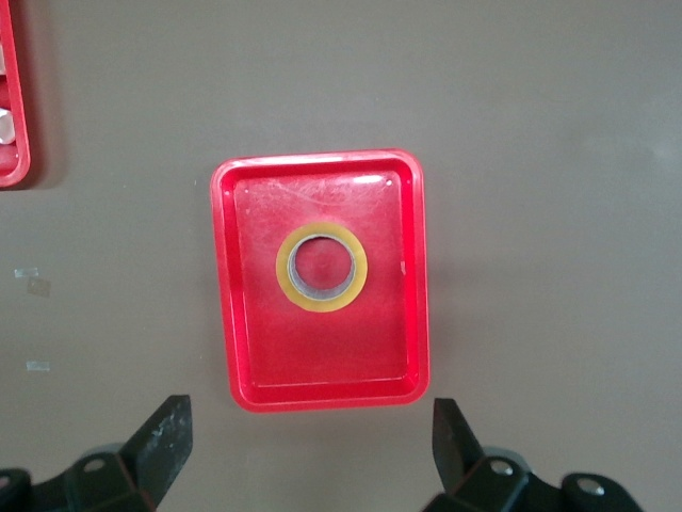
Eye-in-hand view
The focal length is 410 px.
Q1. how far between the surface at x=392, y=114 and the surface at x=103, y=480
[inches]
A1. around 20.0 in

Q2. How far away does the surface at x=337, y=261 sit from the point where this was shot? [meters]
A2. around 0.554 m

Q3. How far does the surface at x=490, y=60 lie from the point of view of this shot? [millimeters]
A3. around 523 mm

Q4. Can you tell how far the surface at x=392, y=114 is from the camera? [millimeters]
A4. around 531 mm

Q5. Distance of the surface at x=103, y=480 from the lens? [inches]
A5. around 4.0 in

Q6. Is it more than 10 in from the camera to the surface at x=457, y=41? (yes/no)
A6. yes

